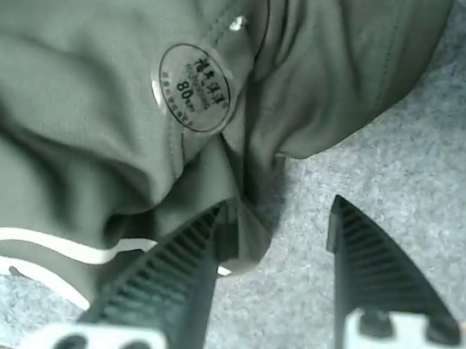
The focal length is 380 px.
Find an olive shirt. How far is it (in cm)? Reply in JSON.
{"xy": [99, 67], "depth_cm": 12.2}
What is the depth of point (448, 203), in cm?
17.5
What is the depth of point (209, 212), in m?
0.121
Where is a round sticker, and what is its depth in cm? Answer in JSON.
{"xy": [191, 89], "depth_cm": 12.7}
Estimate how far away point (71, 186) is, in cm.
12.6
